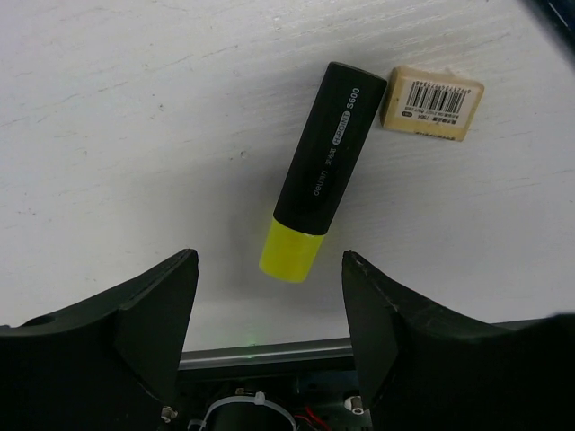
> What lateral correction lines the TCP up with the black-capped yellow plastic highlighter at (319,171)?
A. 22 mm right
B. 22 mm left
A
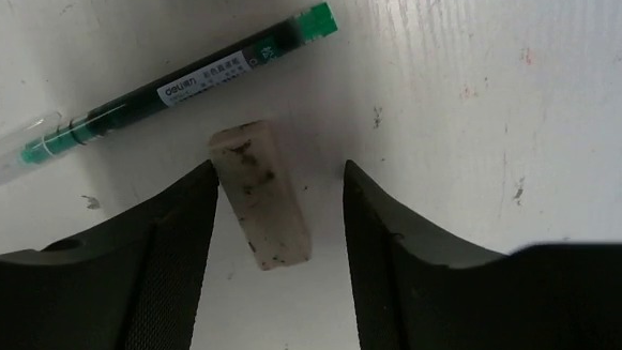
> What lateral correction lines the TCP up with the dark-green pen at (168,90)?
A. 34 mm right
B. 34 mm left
B
